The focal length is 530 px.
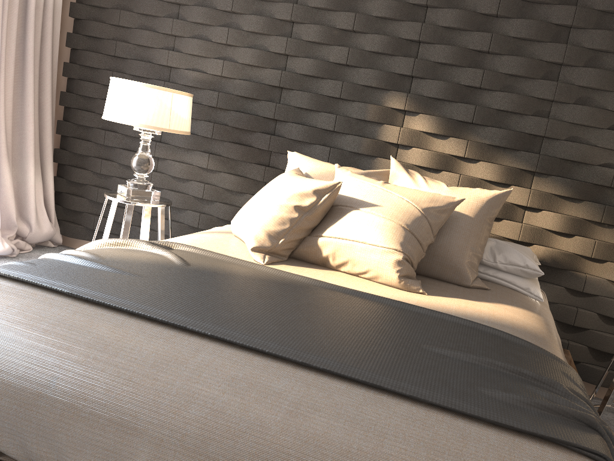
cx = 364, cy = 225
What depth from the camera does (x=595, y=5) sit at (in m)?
2.80

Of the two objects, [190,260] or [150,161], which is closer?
[190,260]

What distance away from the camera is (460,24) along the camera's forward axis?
116 inches

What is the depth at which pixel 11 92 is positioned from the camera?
330cm

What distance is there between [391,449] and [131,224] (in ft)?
10.0

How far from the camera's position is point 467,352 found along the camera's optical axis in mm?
1537

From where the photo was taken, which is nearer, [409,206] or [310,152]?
[409,206]

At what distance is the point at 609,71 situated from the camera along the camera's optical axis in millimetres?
2800

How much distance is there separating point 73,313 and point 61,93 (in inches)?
113

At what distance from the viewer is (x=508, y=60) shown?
9.60 ft

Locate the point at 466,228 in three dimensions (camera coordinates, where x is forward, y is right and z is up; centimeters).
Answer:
(241, 47, -1)

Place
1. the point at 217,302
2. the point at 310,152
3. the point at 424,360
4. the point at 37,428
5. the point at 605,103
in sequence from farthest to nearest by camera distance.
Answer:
1. the point at 310,152
2. the point at 605,103
3. the point at 217,302
4. the point at 424,360
5. the point at 37,428

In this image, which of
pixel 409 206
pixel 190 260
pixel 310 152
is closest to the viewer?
pixel 190 260

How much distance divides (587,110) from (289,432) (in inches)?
95.9

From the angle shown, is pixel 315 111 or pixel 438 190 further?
pixel 315 111

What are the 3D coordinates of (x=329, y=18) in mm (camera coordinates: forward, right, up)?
(3171, -212, 1243)

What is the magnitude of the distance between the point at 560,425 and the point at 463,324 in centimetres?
54

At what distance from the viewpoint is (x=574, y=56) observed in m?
2.84

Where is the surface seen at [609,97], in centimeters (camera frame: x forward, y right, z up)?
(283, 131, 69)

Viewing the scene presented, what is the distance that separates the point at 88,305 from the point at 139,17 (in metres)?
2.68

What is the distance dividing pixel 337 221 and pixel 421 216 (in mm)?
353

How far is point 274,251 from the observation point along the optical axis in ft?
7.07

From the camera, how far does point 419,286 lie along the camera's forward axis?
211 cm
